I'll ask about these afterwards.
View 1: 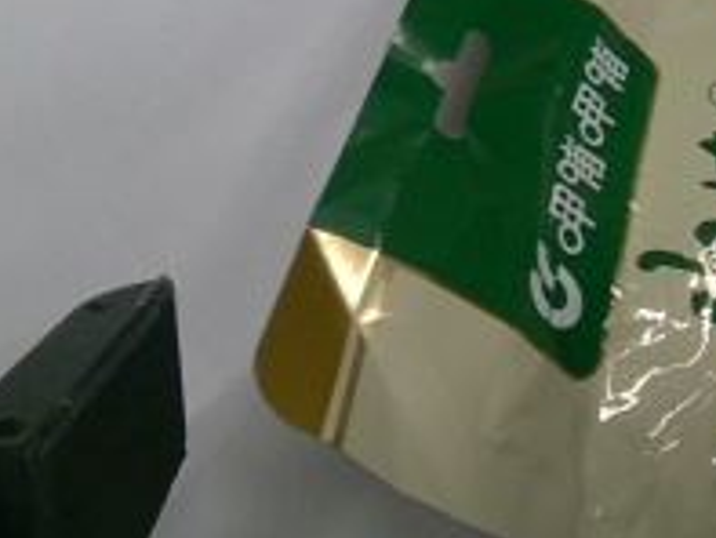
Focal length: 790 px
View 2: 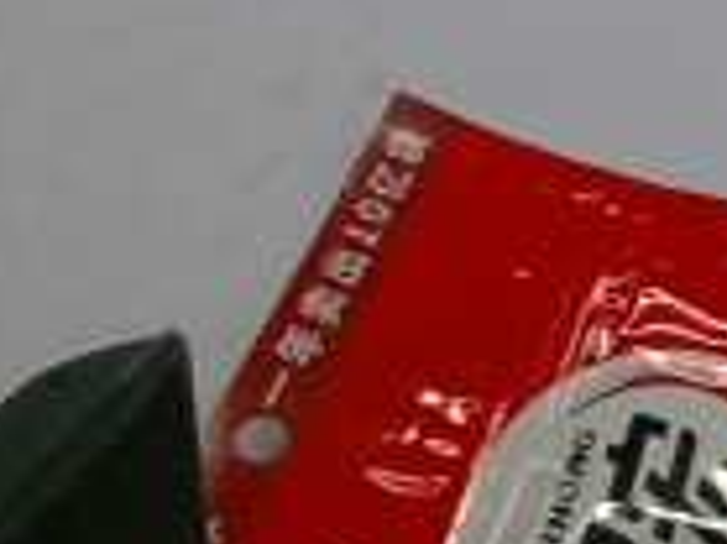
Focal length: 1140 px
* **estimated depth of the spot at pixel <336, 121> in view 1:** 0.147 m
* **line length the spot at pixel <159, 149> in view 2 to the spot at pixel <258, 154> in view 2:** 0.024 m
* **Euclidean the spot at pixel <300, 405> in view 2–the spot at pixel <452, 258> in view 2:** 0.040 m
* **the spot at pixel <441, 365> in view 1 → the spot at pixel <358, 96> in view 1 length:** 0.068 m
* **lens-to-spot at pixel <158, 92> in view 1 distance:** 0.150 m
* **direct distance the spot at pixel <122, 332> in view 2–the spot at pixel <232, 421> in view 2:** 0.051 m
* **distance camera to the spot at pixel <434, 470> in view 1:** 0.092 m
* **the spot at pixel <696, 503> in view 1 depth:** 0.107 m
